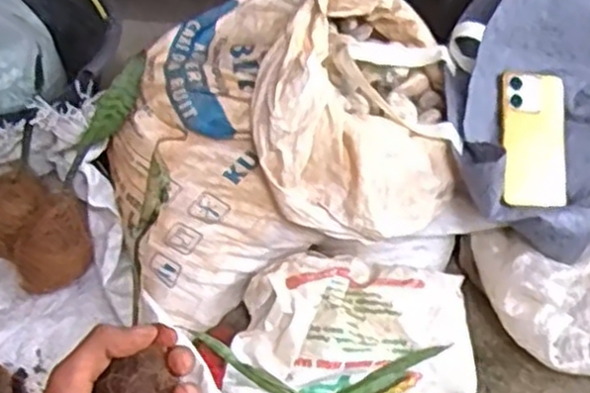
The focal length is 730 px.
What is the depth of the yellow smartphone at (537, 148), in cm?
87.4
